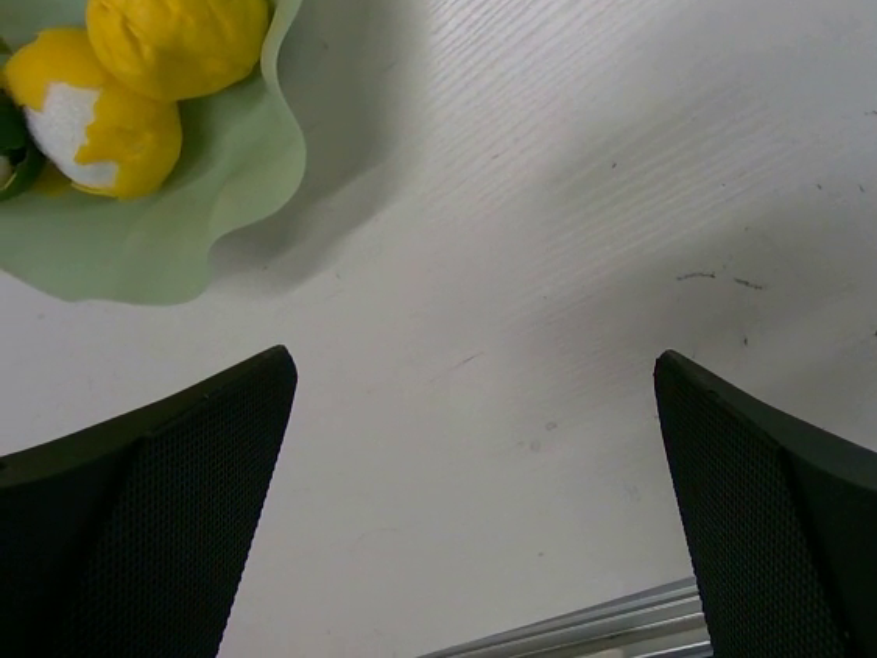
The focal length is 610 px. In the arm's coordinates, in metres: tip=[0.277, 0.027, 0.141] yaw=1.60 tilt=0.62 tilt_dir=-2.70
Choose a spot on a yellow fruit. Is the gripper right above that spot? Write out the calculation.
Yellow fruit: pixel (178, 22)
Spot straight below the gripper: (567, 240)
Error right in the image ≈ -0.137 m
Error up in the image ≈ 0.086 m
Image right, in the arm's axes = (cos(yaw), sin(yaw)) = (cos(1.60), sin(1.60)) = (-0.029, 1.000)
Image up, in the arm's axes = (-sin(yaw), cos(yaw)) = (-1.000, -0.029)
Move = error right × image right + error up × image up = -0.137 × (-0.029, 1.000) + 0.086 × (-1.000, -0.029) = (-0.082, -0.139) m
Target = tip + move = (0.277, 0.027) + (-0.082, -0.139) = (0.195, -0.112) m
Length of the move = √((-0.082)² + (-0.139)²) = 0.161 m
Lined up (within 0.02 m)? 0.161 ≥ 0.02, so no
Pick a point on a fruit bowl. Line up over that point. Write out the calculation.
Fruit bowl: pixel (78, 245)
Spot straight below the gripper: (567, 240)
Error right in the image ≈ -0.222 m
Error up in the image ≈ -0.007 m
Image right, in the arm's axes = (cos(yaw), sin(yaw)) = (cos(1.60), sin(1.60)) = (-0.029, 1.000)
Image up, in the arm's axes = (-sin(yaw), cos(yaw)) = (-1.000, -0.029)
Move = error right × image right + error up × image up = -0.222 × (-0.029, 1.000) + (-0.007) × (-1.000, -0.029) = (0.013, -0.222) m
Target = tip + move = (0.277, 0.027) + (0.013, -0.222) = (0.290, -0.195) m
Length of the move = √(0.013² + (-0.222)²) = 0.222 m
Lined up before the move (within 0.02 m)? 0.222 ≥ 0.02, so no
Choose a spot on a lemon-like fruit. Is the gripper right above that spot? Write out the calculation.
Lemon-like fruit: pixel (109, 136)
Spot straight below the gripper: (567, 240)
Error right in the image ≈ -0.189 m
Error up in the image ≈ 0.044 m
Image right, in the arm's axes = (cos(yaw), sin(yaw)) = (cos(1.60), sin(1.60)) = (-0.029, 1.000)
Image up, in the arm's axes = (-sin(yaw), cos(yaw)) = (-1.000, -0.029)
Move = error right × image right + error up × image up = -0.189 × (-0.029, 1.000) + 0.044 × (-1.000, -0.029) = (-0.039, -0.190) m
Target = tip + move = (0.277, 0.027) + (-0.039, -0.190) = (0.238, -0.163) m
Length of the move = √((-0.039)² + (-0.190)²) = 0.194 m
Lined up (within 0.02 m)? 0.194 ≥ 0.02, so no
